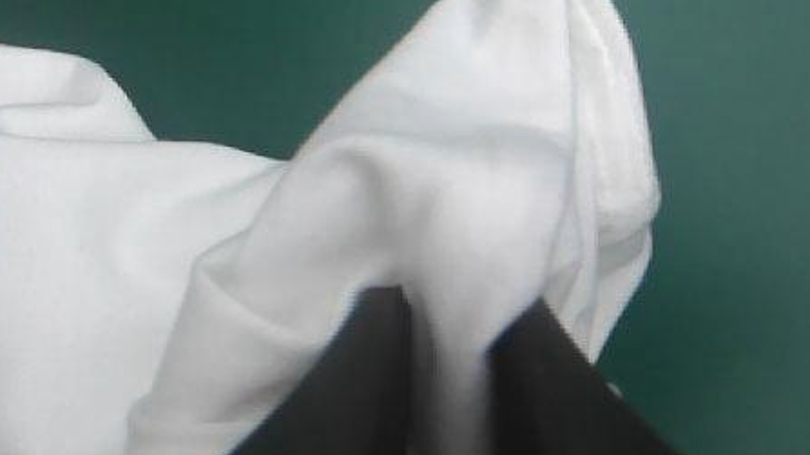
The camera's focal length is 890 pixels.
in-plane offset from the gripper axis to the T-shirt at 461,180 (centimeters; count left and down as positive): [-0.1, -2.8]
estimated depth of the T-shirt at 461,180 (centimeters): 10.8
